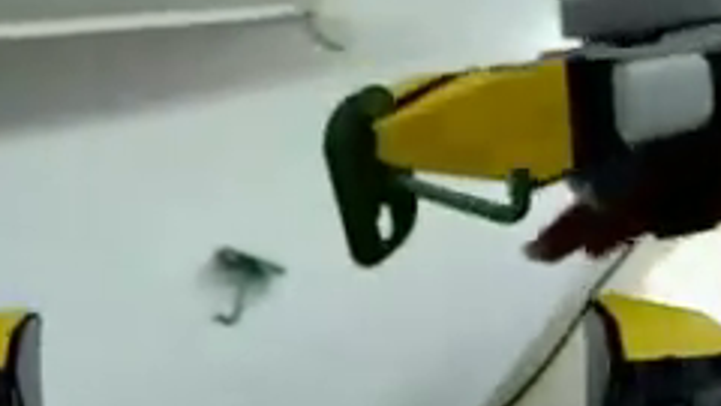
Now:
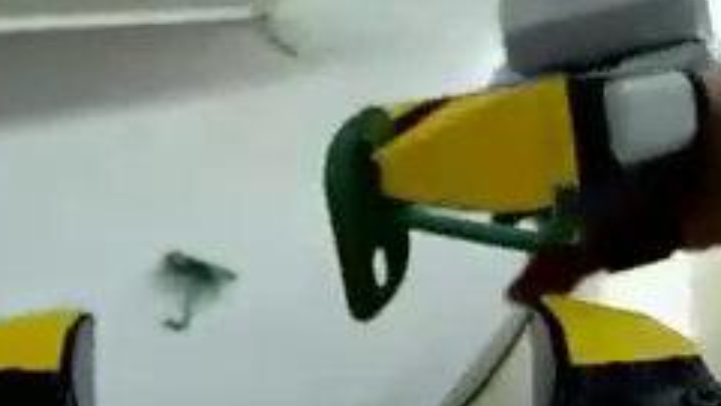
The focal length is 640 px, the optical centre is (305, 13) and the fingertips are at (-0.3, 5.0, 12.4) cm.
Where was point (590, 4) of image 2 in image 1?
out of view
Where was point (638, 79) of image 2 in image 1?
[651, 60]
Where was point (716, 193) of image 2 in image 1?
out of view
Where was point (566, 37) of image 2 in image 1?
[614, 9]
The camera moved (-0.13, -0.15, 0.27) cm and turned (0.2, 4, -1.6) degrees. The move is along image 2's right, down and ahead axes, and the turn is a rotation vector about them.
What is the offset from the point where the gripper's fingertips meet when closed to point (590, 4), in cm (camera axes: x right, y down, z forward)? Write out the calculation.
Match in image 1: out of view, so can't triangulate
Depth ≈ 20.5 cm
Right of the camera ≈ 9.8 cm
Down from the camera ≈ -0.3 cm
From the fingertips = (right, down, depth) − fingertips = (9.8, -0.3, 20.5) − (-0.3, 5.0, 12.4) = (10.1, -5.3, 8.1) cm
Would closing now pinch that exact spot? no
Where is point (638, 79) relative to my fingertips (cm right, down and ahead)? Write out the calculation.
Match in image 1: (651, 60)
Lens distortion: too large to triangulate
Depth ≈ 14.3 cm
Right of the camera ≈ 8.3 cm
Down from the camera ≈ 1.6 cm
From the fingertips = (right, down, depth) − fingertips = (8.3, 1.6, 14.3) − (-0.3, 5.0, 12.4) = (8.6, -3.4, 1.9) cm
Would closing now pinch that exact spot? no
